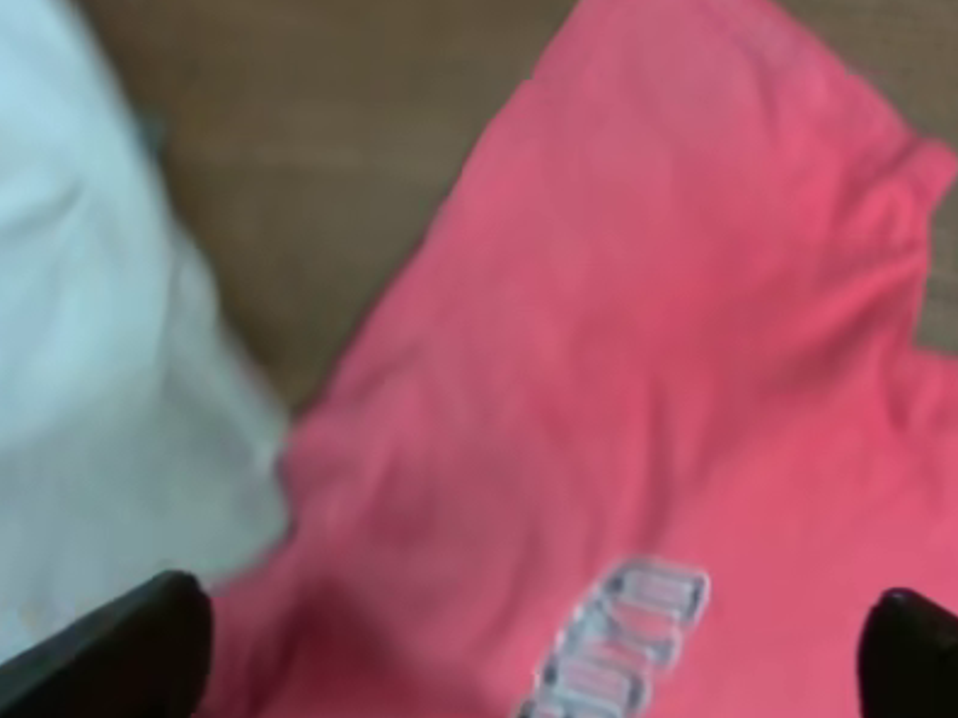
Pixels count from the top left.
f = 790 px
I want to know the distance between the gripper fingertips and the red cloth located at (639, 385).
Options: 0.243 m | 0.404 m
0.243 m
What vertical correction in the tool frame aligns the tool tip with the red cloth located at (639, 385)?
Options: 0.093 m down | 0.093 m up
0.093 m down
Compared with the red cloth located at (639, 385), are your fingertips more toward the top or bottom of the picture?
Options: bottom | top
bottom
